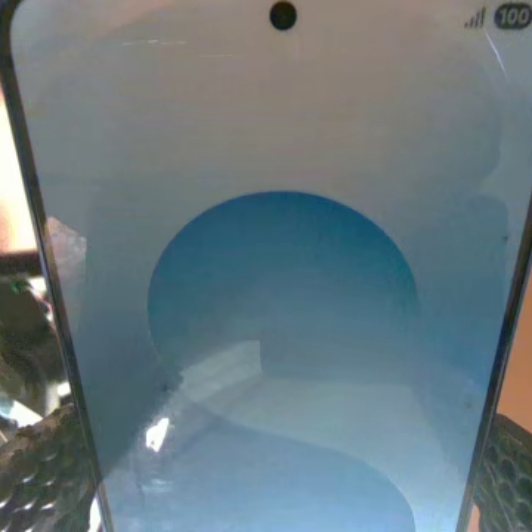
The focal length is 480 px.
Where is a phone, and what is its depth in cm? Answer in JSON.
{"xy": [287, 149], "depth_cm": 6.8}
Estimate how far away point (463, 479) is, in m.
0.091
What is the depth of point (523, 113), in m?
0.065
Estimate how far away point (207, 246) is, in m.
0.074
